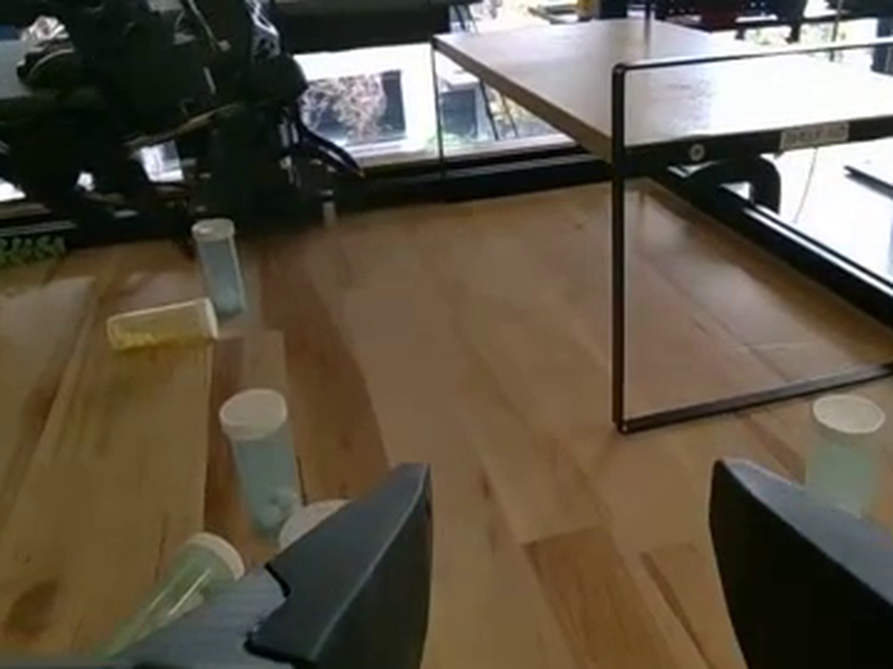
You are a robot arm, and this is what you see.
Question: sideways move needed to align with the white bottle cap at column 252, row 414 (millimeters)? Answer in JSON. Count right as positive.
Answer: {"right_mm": -117}

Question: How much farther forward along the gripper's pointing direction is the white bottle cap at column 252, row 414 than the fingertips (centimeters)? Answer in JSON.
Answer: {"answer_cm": 20.4}

